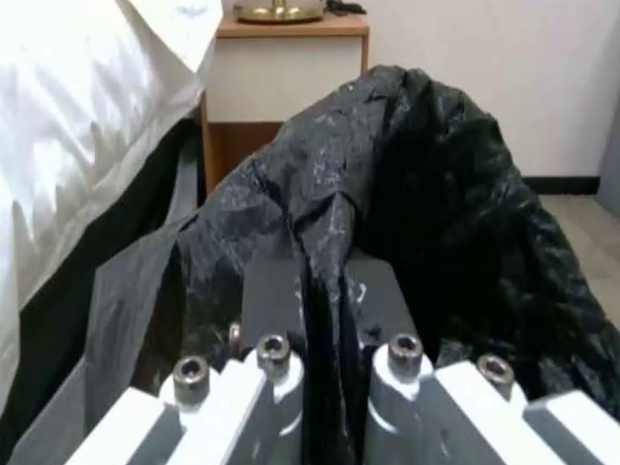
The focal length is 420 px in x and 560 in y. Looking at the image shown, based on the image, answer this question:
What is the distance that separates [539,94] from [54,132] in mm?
1374

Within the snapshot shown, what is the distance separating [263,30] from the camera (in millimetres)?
943

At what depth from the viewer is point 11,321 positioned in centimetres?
30.2

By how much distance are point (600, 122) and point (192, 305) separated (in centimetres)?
159.4

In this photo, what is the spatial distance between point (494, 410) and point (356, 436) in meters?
0.04

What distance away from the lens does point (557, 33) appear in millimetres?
1297

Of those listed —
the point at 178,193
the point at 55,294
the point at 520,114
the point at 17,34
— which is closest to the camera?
the point at 17,34

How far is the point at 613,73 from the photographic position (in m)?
1.34

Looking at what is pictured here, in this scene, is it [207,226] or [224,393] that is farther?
[207,226]

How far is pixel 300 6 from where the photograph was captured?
1.02 m

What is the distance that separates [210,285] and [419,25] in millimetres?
1299

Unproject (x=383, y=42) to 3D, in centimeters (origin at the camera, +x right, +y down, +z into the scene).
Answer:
(22.1, -43.2, 129.6)

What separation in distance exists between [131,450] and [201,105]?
3.259ft

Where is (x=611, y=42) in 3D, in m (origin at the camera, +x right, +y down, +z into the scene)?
(0.882, -0.417, 1.310)

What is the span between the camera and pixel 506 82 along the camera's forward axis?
1337mm

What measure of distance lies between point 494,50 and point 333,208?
136.7cm

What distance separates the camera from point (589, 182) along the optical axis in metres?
1.44

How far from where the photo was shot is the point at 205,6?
0.69 m

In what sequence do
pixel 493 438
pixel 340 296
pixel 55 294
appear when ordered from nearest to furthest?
pixel 493 438 → pixel 340 296 → pixel 55 294

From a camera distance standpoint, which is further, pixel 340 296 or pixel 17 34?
pixel 17 34

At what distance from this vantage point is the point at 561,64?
4.349ft

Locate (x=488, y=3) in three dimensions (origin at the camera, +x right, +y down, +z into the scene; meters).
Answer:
(0.515, -0.499, 1.269)

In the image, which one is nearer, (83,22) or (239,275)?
(239,275)
